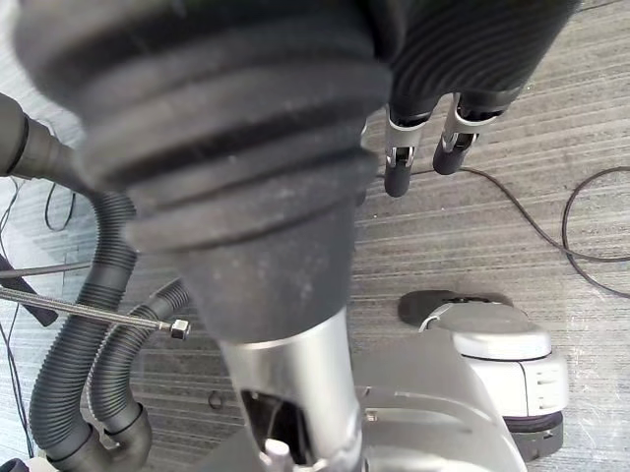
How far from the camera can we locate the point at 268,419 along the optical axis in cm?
6.4

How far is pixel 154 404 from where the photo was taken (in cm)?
77.2

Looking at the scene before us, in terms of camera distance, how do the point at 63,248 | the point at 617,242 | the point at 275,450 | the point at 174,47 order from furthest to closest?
the point at 63,248 → the point at 617,242 → the point at 275,450 → the point at 174,47

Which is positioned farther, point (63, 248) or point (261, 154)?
point (63, 248)

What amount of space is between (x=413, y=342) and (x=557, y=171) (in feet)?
1.758

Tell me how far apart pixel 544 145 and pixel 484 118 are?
56.3 cm

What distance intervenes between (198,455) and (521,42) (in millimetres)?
895

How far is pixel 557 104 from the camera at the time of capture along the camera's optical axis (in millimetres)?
542

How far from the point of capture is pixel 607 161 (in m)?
0.506

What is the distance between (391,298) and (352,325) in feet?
0.323

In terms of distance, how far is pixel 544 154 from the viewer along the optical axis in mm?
540

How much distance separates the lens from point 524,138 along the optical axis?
55.5 centimetres

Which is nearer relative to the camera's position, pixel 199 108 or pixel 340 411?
pixel 199 108

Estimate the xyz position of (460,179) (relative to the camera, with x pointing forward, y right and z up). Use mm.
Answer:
(585, 296, 132)

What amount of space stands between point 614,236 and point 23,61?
0.715m

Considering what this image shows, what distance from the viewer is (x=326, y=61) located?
1.87 inches

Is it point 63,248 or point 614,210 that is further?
point 63,248

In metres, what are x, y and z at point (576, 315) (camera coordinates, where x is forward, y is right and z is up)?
(0.501, 0.451, -0.116)

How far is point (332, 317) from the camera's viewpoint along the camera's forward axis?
2.37 inches

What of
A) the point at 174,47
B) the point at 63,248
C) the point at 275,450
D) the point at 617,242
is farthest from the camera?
the point at 63,248

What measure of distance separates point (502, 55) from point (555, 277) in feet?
1.946

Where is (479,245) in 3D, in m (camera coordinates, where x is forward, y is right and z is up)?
(0.559, 0.320, 0.003)

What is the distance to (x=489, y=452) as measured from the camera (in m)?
0.091
